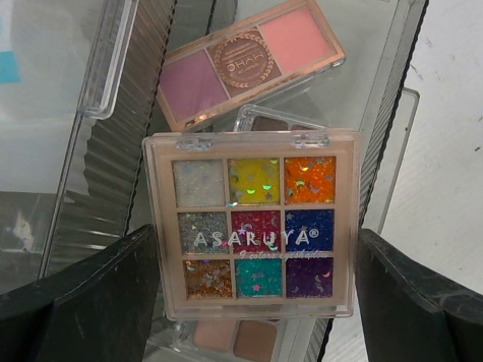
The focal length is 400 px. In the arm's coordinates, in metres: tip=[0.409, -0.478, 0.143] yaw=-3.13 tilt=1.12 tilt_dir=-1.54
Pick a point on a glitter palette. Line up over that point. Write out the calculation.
Glitter palette: at (252, 233)
Where the gripper would land: (257, 236)
Error right in the picture ≈ -0.001 m
Error up in the picture ≈ -0.001 m
Picture right, in the arm's axes = (cos(yaw), sin(yaw)) = (cos(-3.13), sin(-3.13)) = (-1.000, -0.012)
Picture up, in the arm's axes = (-sin(yaw), cos(yaw)) = (0.012, -1.000)
Move = error right × picture right + error up × picture up = -0.001 × (-1.000, -0.012) + (-0.001) × (0.012, -1.000) = (0.001, 0.001) m
New position = tip + move = (0.409, -0.478) + (0.001, 0.001) = (0.410, -0.477) m
Length of the move = √(0.001² + 0.001²) = 0.001 m
Lined up to begin with (within 0.02 m)? 0.001 < 0.02, so yes
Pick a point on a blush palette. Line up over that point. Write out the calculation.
Blush palette: at (250, 59)
Where the gripper would land: (257, 236)
Error right in the picture ≈ -0.010 m
Error up in the picture ≈ 0.105 m
Picture right, in the arm's axes = (cos(yaw), sin(yaw)) = (cos(-3.13), sin(-3.13)) = (-1.000, -0.012)
Picture up, in the arm's axes = (-sin(yaw), cos(yaw)) = (0.012, -1.000)
Move = error right × picture right + error up × picture up = -0.010 × (-1.000, -0.012) + 0.105 × (0.012, -1.000) = (0.011, -0.105) m
New position = tip + move = (0.409, -0.478) + (0.011, -0.105) = (0.420, -0.583) m
Length of the move = √(0.011² + (-0.105)²) = 0.106 m
Lined up to begin with (within 0.02 m)? 0.106 ≥ 0.02, so no
